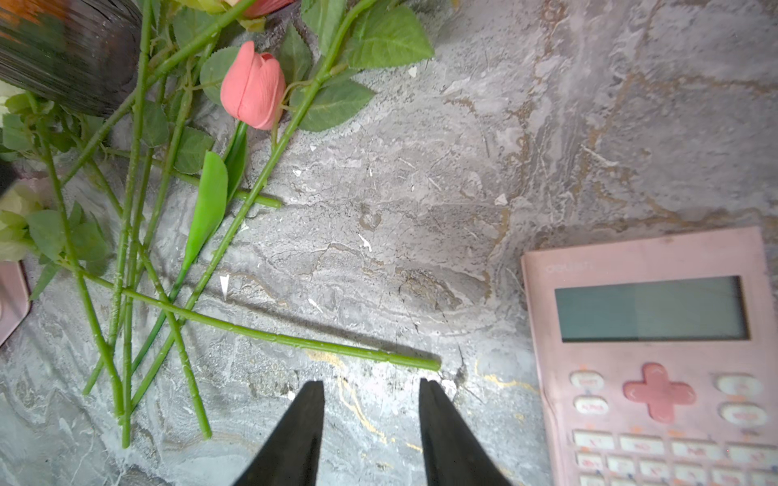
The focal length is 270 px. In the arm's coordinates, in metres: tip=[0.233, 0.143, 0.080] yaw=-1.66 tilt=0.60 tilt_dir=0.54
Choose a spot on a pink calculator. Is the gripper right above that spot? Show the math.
Pink calculator: at (652, 336)
Spot straight below the gripper: (421, 331)
Gap right in the image ≈ 0.101 m
Gap up in the image ≈ 0.013 m
Image right, in the arm's axes = (cos(yaw), sin(yaw)) = (cos(-1.66), sin(-1.66)) = (-0.089, -0.996)
Image up, in the arm's axes = (-sin(yaw), cos(yaw)) = (0.996, -0.089)
Move = gap right · image right + gap up · image up = 0.101 · (-0.089, -0.996) + 0.013 · (0.996, -0.089) = (0.004, -0.102) m
Target = tip + move = (0.233, 0.143) + (0.004, -0.102) = (0.237, 0.041) m
Distance to move = √(0.004² + (-0.102)²) = 0.102 m
Lined up (within 0.02 m)? 0.102 ≥ 0.02, so no
